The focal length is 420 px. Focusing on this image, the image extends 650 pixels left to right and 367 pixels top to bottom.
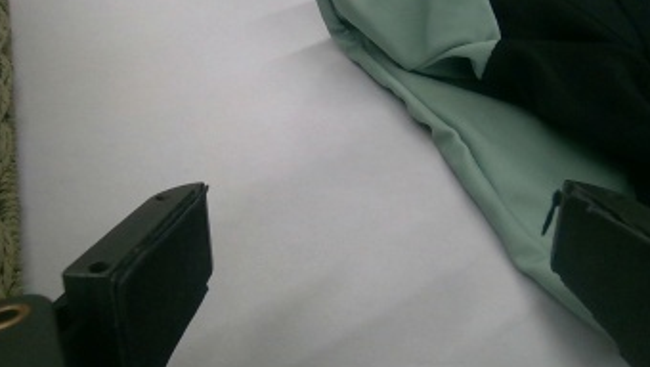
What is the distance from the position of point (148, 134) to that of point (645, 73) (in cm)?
18.0

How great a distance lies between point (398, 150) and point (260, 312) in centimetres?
7.8

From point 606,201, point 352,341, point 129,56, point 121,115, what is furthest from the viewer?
point 129,56

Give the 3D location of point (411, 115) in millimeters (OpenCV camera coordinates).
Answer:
(35, -27, 166)

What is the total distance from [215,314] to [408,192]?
7.6 centimetres

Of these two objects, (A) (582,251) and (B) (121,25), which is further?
(B) (121,25)

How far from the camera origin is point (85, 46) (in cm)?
22.2

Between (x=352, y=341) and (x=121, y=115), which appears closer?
(x=352, y=341)

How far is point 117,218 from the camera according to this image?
0.152m

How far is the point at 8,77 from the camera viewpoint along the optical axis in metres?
0.197

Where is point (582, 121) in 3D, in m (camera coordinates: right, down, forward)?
(0.077, -0.019, 0.121)

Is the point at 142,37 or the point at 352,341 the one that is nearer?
the point at 352,341

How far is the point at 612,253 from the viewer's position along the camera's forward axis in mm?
73

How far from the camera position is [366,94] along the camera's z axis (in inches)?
7.11

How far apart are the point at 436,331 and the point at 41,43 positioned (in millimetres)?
247

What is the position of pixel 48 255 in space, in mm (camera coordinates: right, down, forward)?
(-95, 25, 146)

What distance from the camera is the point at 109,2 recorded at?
248 mm

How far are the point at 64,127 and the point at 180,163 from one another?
0.063 metres

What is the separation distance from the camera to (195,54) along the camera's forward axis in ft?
0.685

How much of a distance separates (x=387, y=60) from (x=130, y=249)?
0.136 metres

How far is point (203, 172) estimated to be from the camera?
0.532ft

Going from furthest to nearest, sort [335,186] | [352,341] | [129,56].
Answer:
[129,56], [335,186], [352,341]

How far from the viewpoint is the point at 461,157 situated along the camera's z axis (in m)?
0.147
